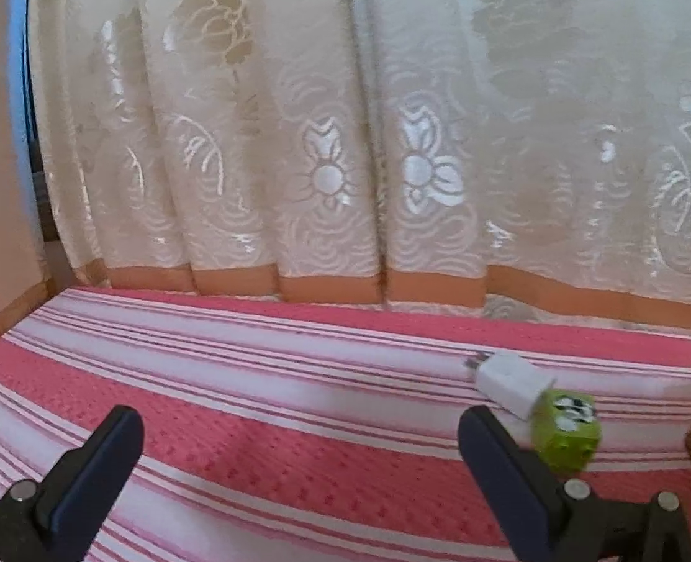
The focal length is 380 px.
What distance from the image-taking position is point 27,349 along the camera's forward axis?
0.27m

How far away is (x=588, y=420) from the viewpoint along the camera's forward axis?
17.0cm

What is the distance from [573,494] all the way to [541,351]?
0.25m

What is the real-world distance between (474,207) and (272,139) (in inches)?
6.48

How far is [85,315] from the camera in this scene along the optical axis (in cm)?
33.4

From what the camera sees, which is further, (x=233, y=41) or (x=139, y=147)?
(x=139, y=147)

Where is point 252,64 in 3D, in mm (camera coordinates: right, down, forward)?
(-69, -175, 263)

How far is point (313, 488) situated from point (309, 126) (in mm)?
243

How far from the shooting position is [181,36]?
0.26 m

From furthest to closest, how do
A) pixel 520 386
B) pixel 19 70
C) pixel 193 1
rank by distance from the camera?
pixel 19 70, pixel 193 1, pixel 520 386

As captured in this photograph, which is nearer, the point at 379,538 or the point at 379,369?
the point at 379,538

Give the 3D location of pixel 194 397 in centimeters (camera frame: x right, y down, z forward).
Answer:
(-10.2, 8.0, 23.7)

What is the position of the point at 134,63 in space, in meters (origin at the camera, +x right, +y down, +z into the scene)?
(-0.184, -0.204, 0.265)

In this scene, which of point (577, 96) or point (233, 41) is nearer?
point (577, 96)

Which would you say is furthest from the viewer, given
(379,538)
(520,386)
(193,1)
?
(193,1)

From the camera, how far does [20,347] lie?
0.896 feet

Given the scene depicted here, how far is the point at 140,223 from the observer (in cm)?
34.1

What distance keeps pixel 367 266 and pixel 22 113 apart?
448 mm

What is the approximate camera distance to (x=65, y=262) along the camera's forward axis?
411 mm

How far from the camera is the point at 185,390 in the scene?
0.24 m

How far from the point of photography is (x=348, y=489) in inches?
6.92

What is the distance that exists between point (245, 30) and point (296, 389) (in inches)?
11.49

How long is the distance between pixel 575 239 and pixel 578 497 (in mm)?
281
